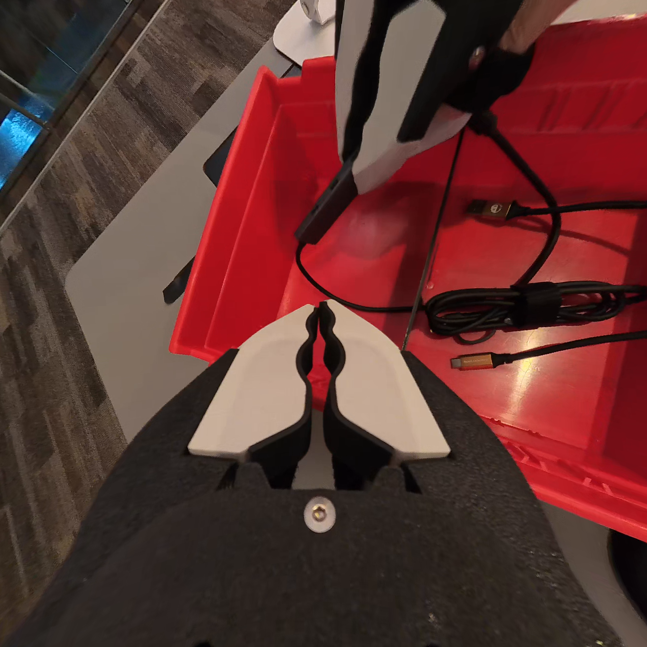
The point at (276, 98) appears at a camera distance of 8.2 inches.
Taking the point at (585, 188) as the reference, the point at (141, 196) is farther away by 7.1 inches.
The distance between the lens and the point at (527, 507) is 2.1 inches.
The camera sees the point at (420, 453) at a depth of 2.5 inches.
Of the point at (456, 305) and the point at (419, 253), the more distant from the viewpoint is the point at (419, 253).
